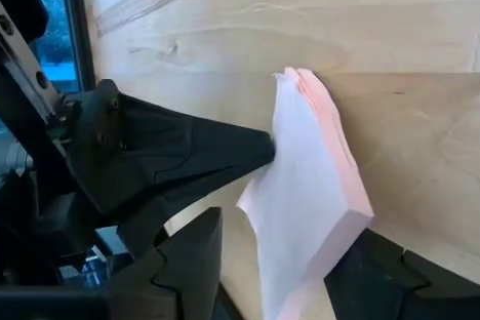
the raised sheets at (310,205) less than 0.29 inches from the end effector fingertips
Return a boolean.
false

